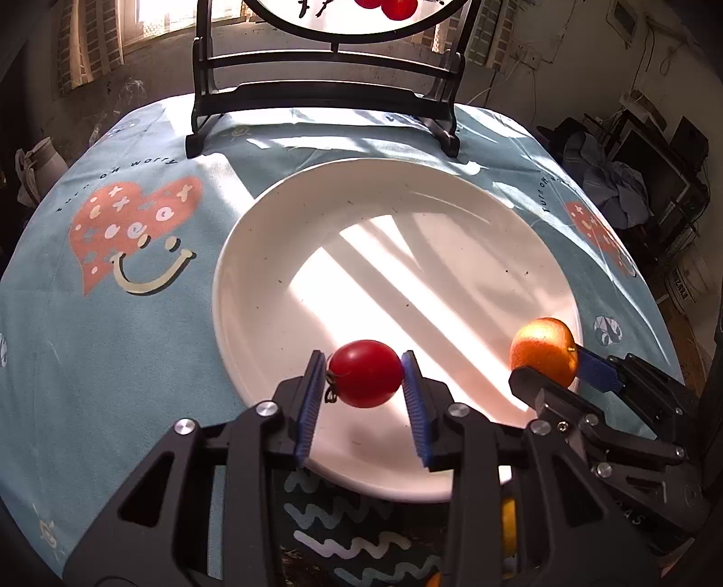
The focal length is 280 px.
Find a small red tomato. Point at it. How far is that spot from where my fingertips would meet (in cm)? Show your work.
Where the fingertips would meet: pixel (361, 358), depth ≈ 13.1 cm
Small red tomato: pixel (365, 374), depth ≈ 12.1 cm
Forward = object depth - fingertip depth = 12.1 - 13.1 = -1.0 cm
Right of the fingertips ≈ 0.2 cm
Down from the fingertips ≈ 0.5 cm
Straight-line distance = sqrt(forward^2 + right^2 + down^2) = sqrt((-1.0)^2 + 0.2^2 + 0.5^2) = 1.1 cm
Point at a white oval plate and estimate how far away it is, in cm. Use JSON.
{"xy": [397, 253], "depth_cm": 20.9}
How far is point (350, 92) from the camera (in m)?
0.31
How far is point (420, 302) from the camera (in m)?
0.19
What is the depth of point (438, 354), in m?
0.17
